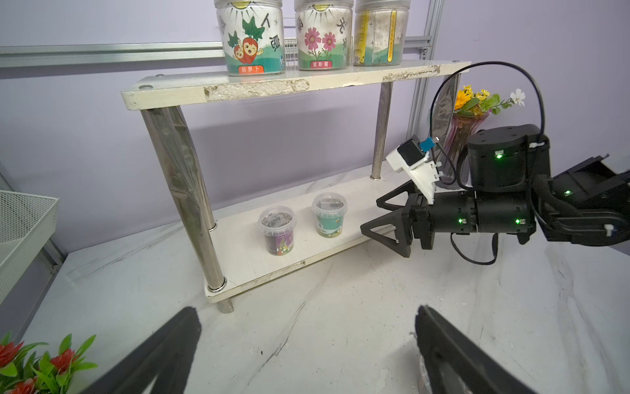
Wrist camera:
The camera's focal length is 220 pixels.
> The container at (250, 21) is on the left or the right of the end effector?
Left, that's it.
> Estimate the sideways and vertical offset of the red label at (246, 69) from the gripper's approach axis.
Move 0.080 meters to the left and 0.093 meters up.
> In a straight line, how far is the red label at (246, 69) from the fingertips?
Approximately 0.283 meters.
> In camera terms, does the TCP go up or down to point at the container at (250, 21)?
In the picture, up.
